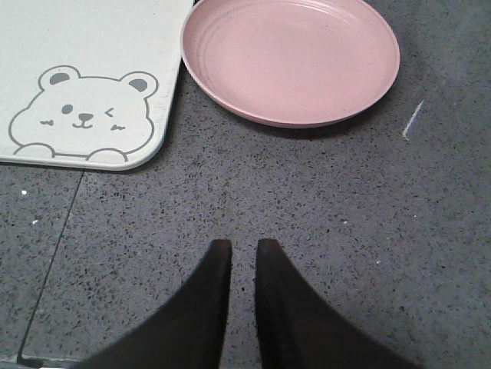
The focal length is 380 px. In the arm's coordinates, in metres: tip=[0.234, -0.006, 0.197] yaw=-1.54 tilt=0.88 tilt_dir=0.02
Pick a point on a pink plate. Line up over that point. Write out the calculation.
Pink plate: at (284, 63)
Where the gripper would land: (238, 328)
Error right in the picture ≈ 0.041 m
Error up in the picture ≈ 0.238 m
Picture right, in the arm's axes = (cos(yaw), sin(yaw)) = (cos(-1.54), sin(-1.54)) = (0.031, -1.000)
Picture up, in the arm's axes = (-sin(yaw), cos(yaw)) = (1.000, 0.031)
Move = error right × picture right + error up × picture up = 0.041 × (0.031, -1.000) + 0.238 × (1.000, 0.031) = (0.239, -0.034) m
Goal = tip + move = (0.234, -0.006) + (0.239, -0.034) = (0.473, -0.040) m
Length of the move = √(0.239² + (-0.034)²) = 0.241 m
Lined up before the move (within 0.02 m)? 0.241 ≥ 0.02, so no
